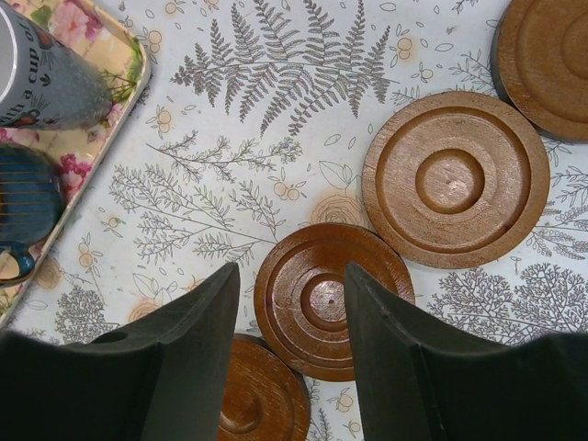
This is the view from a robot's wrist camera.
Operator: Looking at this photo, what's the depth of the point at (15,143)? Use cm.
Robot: Depth: 26.4 centimetres.
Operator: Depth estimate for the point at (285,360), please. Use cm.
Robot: Roughly 25.4 centimetres from the viewpoint.
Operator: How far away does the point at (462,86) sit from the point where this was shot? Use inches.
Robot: The point at (462,86) sits about 8.9 inches away.
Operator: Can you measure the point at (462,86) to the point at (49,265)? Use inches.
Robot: approx 13.7 inches
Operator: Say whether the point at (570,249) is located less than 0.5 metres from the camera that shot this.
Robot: yes
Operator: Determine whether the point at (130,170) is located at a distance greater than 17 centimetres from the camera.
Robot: yes
